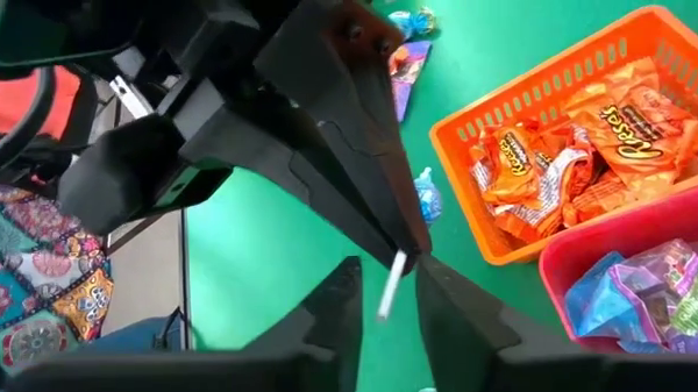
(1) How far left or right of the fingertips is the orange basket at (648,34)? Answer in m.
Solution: Should be 0.167 m right.
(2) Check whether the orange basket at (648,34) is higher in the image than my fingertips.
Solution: Yes.
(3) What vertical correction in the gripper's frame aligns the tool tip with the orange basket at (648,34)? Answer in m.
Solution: You'd move 0.075 m up.
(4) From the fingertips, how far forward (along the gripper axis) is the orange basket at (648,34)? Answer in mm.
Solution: 155 mm along the approach axis.
